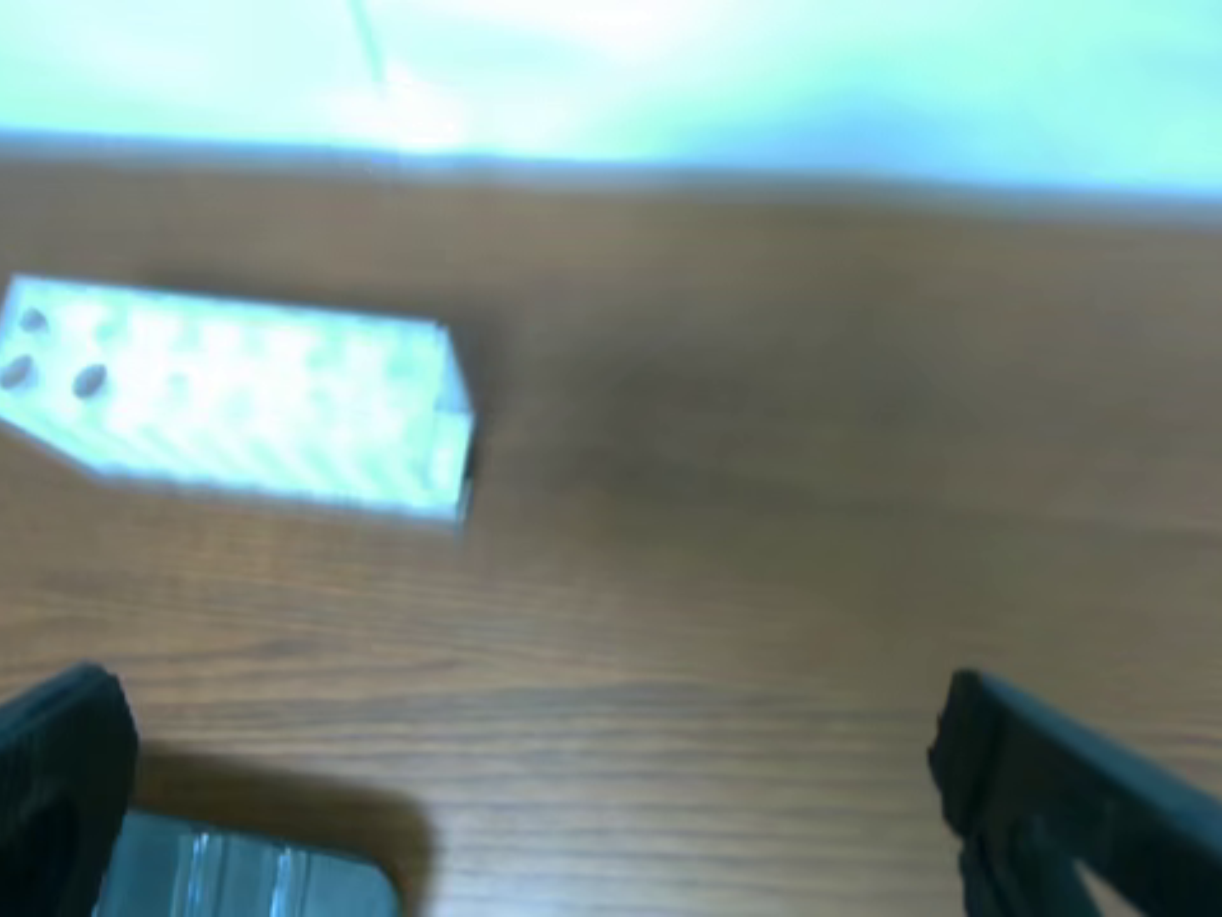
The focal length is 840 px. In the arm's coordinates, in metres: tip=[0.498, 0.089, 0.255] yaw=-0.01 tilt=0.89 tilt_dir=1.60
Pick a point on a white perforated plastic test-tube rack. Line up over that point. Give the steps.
White perforated plastic test-tube rack: pixel (271, 398)
Where the gripper would land: (565, 788)
Offset right in the picture: about -0.108 m
Offset up in the picture: about 0.131 m
Picture right, in the arm's axes = (cos(yaw), sin(yaw)) = (cos(-0.01), sin(-0.01)) = (1.000, -0.010)
Picture up, in the arm's axes = (-sin(yaw), cos(yaw)) = (0.010, 1.000)
Move = offset right * picture right + offset up * picture up = -0.108 * (1.000, -0.010) + 0.131 * (0.010, 1.000) = (-0.107, 0.132) m
Goal = tip + move = (0.498, 0.089) + (-0.107, 0.132) = (0.391, 0.221) m
Length of the move = sqrt((-0.107)^2 + 0.132^2) = 0.170 m
Lined up before moving (within 0.02 m)? 0.170 >= 0.02, so no
